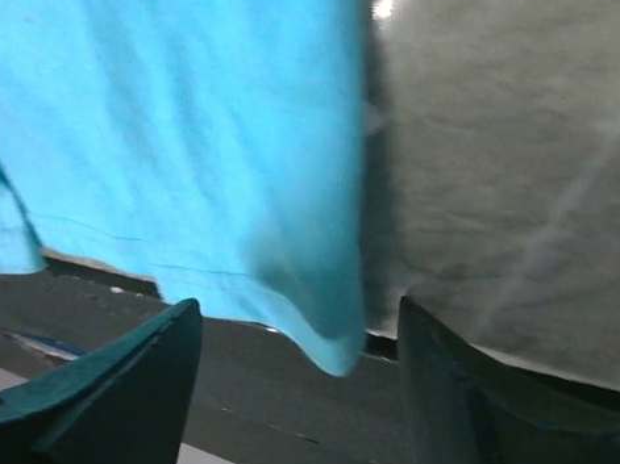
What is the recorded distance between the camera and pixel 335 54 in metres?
0.109

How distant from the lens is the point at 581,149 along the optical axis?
0.326 ft

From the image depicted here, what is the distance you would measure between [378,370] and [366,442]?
4.7cm

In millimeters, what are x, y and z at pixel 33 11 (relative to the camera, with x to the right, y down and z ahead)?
(-78, -62, 147)

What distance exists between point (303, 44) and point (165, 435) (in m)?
0.093

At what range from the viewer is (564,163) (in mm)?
103

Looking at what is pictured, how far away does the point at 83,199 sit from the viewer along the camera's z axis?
7.57 inches

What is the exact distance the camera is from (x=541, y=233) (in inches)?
4.49

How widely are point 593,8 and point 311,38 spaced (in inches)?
2.07

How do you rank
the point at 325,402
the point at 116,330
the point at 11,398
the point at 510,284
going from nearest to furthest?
the point at 11,398
the point at 510,284
the point at 325,402
the point at 116,330

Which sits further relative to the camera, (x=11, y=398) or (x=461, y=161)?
(x=461, y=161)

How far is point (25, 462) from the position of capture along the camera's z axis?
6.3cm

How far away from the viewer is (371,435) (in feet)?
0.635

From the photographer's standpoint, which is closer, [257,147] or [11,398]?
[11,398]

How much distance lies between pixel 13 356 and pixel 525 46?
0.358 metres

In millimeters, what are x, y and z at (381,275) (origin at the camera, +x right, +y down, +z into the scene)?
(20, 12, 145)

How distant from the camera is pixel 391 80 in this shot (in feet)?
0.360

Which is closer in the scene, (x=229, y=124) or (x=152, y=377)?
(x=152, y=377)

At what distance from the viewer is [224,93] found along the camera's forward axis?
0.130m

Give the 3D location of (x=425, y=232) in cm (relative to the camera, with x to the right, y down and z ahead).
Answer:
(2.9, 0.0, 12.9)

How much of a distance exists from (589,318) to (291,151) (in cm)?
8.2

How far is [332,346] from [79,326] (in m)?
0.170

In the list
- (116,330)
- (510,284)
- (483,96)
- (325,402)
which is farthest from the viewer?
(116,330)
